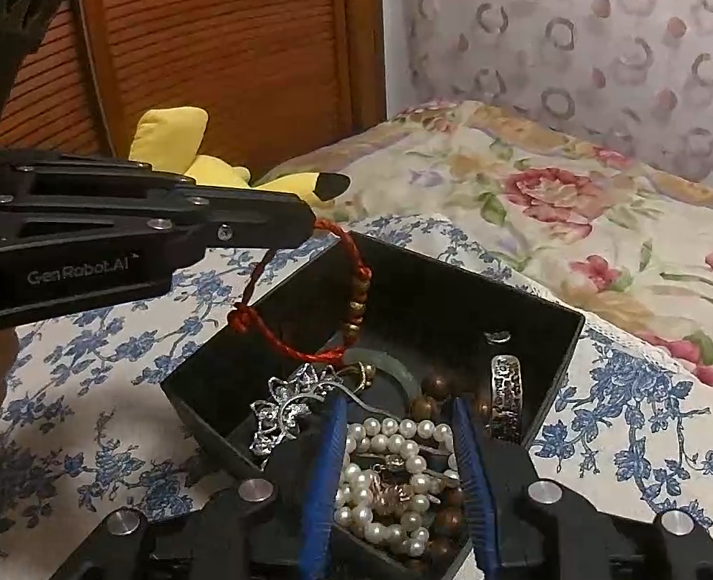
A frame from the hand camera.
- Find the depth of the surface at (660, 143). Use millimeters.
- Looks like 1489 mm.
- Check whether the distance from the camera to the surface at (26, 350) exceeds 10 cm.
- Yes
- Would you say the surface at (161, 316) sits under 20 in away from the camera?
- Yes
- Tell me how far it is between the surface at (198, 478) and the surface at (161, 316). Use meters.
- 0.133 m
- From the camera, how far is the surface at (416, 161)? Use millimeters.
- 1037 mm, roughly.
